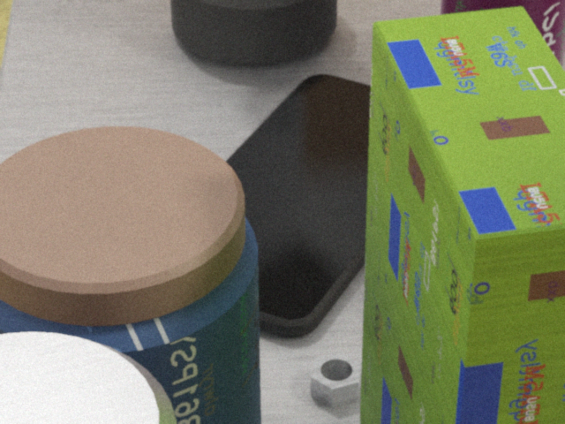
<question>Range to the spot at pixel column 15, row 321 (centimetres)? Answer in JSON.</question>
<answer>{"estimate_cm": 41.1}</answer>
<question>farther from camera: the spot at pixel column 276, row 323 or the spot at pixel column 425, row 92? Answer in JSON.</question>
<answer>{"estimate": "spot at pixel column 276, row 323"}</answer>
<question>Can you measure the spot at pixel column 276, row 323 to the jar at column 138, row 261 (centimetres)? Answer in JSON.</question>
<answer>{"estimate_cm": 13.2}</answer>
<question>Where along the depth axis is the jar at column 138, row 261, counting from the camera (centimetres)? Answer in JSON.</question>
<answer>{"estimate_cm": 40.4}</answer>
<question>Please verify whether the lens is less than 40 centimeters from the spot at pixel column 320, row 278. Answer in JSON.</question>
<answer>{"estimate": false}</answer>
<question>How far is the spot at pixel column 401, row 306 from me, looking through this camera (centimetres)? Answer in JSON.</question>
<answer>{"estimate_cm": 40.6}</answer>
